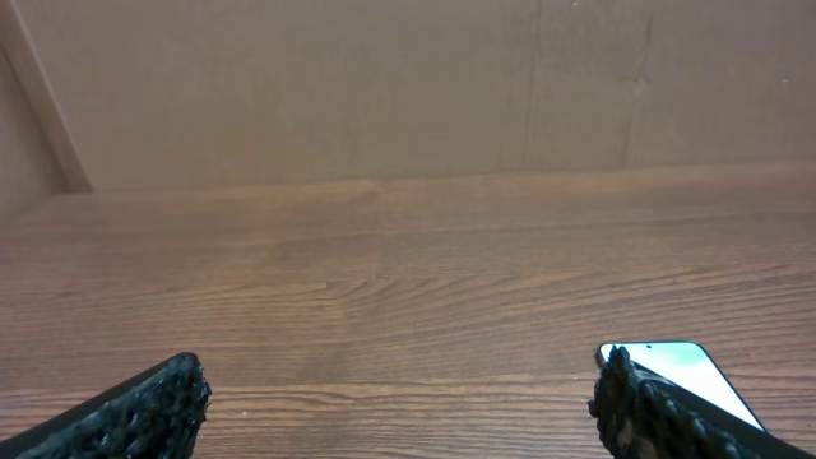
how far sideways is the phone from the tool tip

Looks like 0.191 metres right.

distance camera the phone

Roughly 0.289 metres.

